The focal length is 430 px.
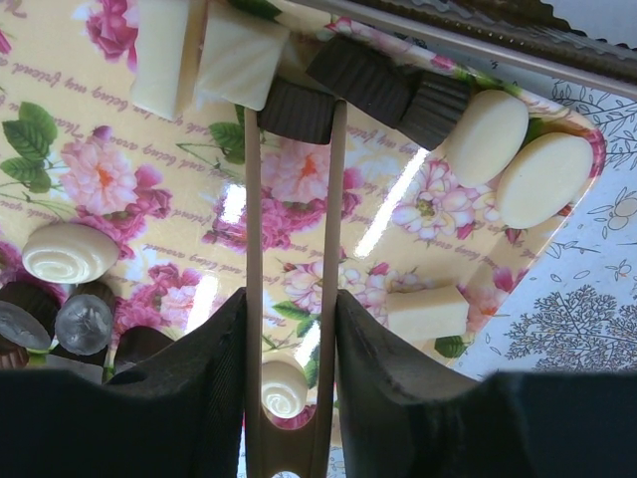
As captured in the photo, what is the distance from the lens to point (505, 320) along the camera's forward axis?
22.7 centimetres

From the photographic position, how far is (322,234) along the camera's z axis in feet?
0.612

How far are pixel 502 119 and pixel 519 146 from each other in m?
0.018

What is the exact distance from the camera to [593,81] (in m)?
0.105

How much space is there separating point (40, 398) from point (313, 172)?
0.145 m

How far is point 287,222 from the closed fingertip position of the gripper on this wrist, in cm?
4.3

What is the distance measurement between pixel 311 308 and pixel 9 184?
0.140 metres

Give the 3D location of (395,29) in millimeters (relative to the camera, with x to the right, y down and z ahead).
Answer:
(18, -48, 101)

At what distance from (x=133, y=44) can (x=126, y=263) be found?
0.306 ft

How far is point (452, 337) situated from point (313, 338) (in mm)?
69

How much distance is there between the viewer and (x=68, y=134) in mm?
156

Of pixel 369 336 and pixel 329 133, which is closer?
pixel 369 336

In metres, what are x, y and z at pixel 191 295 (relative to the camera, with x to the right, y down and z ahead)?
(-0.060, 0.027, 0.201)

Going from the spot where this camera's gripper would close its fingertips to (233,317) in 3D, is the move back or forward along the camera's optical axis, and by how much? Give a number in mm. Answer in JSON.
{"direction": "back", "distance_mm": 40}

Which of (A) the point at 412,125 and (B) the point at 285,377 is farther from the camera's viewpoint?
(B) the point at 285,377

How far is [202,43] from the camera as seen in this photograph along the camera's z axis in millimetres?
133

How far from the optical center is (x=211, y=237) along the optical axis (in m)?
0.184

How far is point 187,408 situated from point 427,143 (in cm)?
12.8

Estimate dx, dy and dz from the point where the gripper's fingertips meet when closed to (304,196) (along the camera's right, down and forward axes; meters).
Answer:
(0.003, -0.037, 0.028)

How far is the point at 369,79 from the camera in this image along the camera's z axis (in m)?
0.132

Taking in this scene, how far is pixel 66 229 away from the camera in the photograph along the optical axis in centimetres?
17.3

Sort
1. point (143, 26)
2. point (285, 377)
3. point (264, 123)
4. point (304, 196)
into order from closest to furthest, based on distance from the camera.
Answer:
1. point (143, 26)
2. point (264, 123)
3. point (304, 196)
4. point (285, 377)

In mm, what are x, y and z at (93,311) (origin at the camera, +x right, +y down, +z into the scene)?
(-99, 32, 183)

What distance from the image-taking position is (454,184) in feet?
0.586

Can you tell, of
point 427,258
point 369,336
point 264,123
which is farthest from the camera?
point 427,258

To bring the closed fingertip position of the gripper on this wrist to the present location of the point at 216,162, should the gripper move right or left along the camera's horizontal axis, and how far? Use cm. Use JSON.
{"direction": "left", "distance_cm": 3.1}

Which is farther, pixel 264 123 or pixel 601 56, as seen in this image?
pixel 264 123
